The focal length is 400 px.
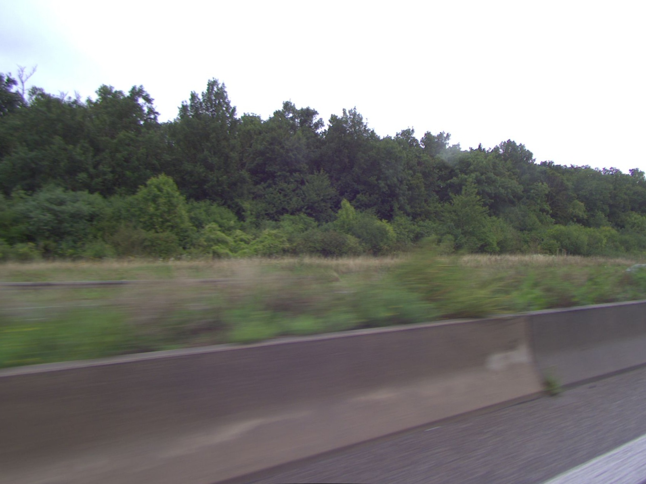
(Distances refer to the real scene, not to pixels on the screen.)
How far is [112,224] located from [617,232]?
2720 inches

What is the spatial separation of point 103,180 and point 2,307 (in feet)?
129

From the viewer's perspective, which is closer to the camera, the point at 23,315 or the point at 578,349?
the point at 23,315

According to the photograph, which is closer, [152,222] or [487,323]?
[487,323]

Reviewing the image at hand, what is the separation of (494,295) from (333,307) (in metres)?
1.60

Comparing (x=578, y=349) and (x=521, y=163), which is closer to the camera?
(x=578, y=349)

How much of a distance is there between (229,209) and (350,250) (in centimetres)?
1225

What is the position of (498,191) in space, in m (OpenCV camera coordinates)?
(27.37, -7.57, 61.77)

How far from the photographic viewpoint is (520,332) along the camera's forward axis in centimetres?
426

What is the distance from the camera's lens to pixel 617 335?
210 inches

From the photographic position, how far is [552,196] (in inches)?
2846

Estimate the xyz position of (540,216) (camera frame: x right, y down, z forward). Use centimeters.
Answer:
(3638, -403, 6605)

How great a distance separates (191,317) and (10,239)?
98.0 ft

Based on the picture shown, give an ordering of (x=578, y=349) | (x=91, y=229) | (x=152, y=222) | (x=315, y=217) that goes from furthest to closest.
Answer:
(x=315, y=217) > (x=152, y=222) > (x=91, y=229) > (x=578, y=349)

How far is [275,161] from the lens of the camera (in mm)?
45308

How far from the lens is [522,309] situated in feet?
15.2

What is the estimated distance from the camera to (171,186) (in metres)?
31.4

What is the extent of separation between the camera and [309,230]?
3469 cm

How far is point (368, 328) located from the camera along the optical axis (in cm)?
361

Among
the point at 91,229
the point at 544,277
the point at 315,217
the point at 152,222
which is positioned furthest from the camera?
the point at 315,217

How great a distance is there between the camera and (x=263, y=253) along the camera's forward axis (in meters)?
31.1

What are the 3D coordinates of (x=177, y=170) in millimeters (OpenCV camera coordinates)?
(-14959, -7147, 41195)

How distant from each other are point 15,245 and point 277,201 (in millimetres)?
23185
